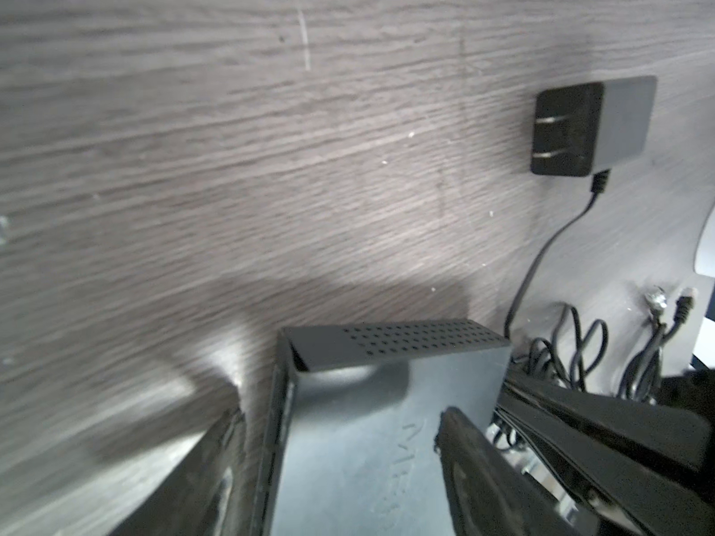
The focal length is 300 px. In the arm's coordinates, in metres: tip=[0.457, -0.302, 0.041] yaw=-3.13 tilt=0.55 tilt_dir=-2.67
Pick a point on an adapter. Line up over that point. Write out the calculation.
Adapter: pixel (592, 119)
Spot straight below the gripper: (336, 430)
Gap right in the picture ≈ 0.115 m
Gap up in the picture ≈ 0.094 m
Picture right, in the arm's axes = (cos(yaw), sin(yaw)) = (cos(-3.13), sin(-3.13)) = (-1.000, -0.012)
Picture up, in the arm's axes = (-sin(yaw), cos(yaw)) = (0.012, -1.000)
Move = gap right · picture right + gap up · picture up = 0.115 · (-1.000, -0.012) + 0.094 · (0.012, -1.000) = (-0.114, -0.095) m
Target = tip + move = (0.457, -0.302) + (-0.114, -0.095) = (0.343, -0.397) m
Length of the move = √((-0.114)² + (-0.095)²) = 0.148 m
Lined up to begin with (within 0.02 m)? 0.148 ≥ 0.02, so no
